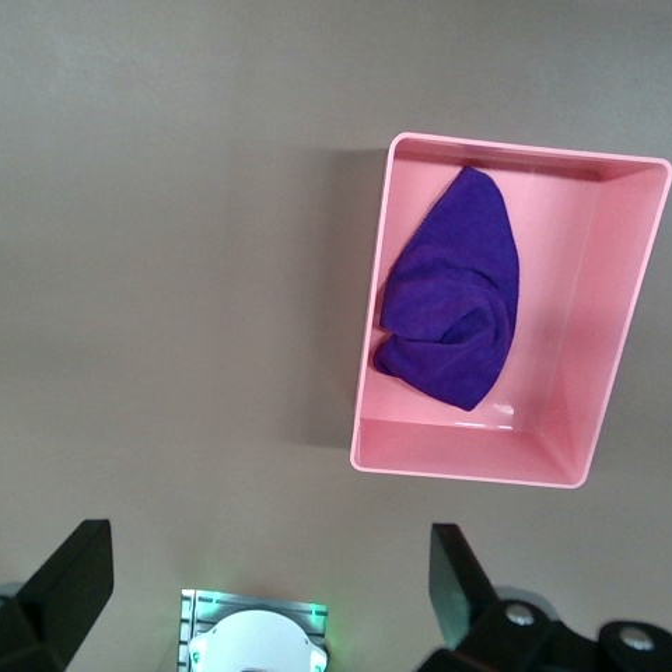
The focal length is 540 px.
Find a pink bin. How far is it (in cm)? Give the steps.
Pixel: (584, 210)
Opposite edges: (370, 297), (627, 329)
Apparent size = sqrt((627 - 370)^2 + (329 - 297)^2) = 259 px
True size: about 24.9 cm
Distance = focal length * true size / apparent size = 540 * 24.9 / 259 = 51.9 cm
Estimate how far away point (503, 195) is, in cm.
55.7
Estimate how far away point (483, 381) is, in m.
0.587
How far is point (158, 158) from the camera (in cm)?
54.7
